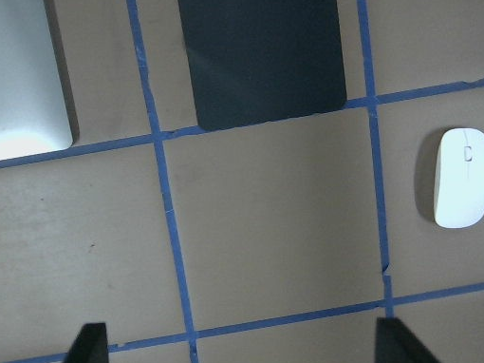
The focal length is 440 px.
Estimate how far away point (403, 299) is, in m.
0.515
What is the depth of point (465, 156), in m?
0.470
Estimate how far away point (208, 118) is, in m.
0.471
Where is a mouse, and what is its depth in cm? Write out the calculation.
Location: (464, 161)
Edge pixels: (460, 227), (466, 129)
Apparent span = √((466 − 460)² + (227 − 129)²) = 98 px
Real span ≈ 10.8 cm
Distance from the camera = focal length × real span / apparent span = 440 × 10.8 / 98 = 48.5 cm
